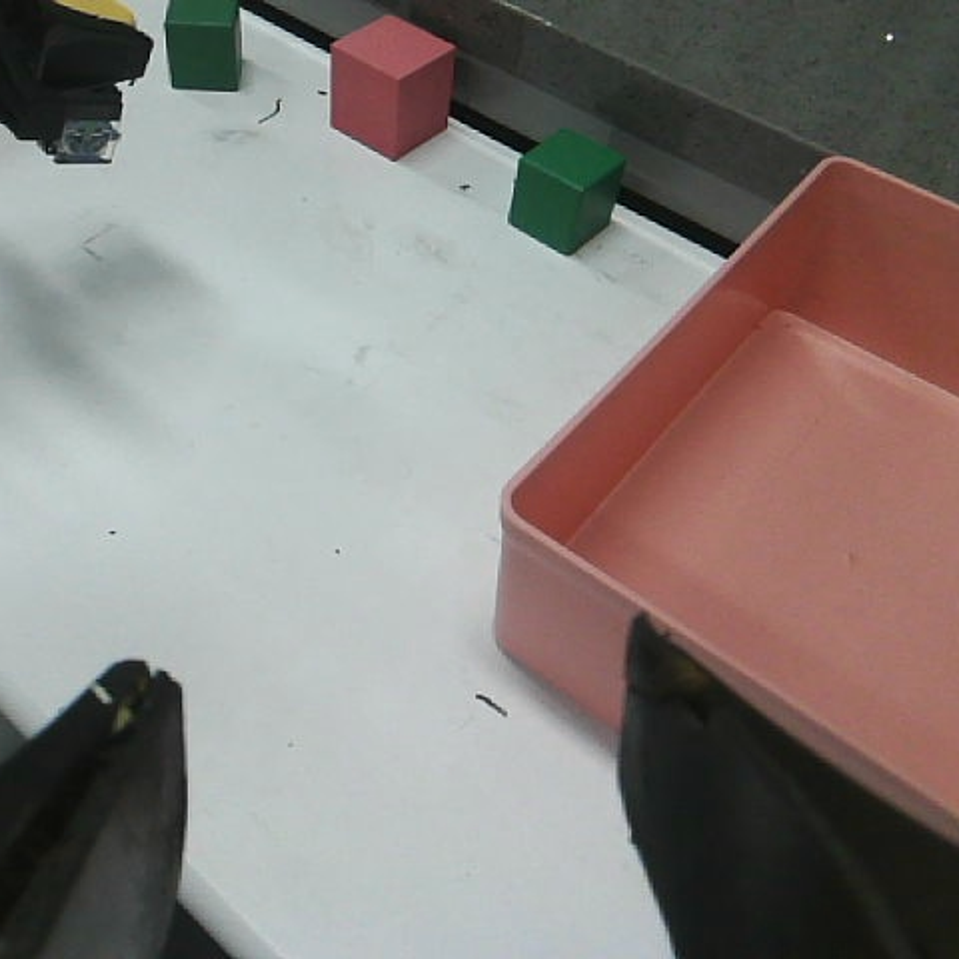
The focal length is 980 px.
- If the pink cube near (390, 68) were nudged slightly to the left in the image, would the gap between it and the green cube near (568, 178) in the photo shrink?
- no
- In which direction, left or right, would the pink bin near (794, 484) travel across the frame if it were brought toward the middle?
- left
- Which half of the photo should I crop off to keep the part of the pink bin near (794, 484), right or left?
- left
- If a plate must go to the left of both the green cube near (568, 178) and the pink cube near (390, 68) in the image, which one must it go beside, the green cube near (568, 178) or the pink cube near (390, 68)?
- the pink cube
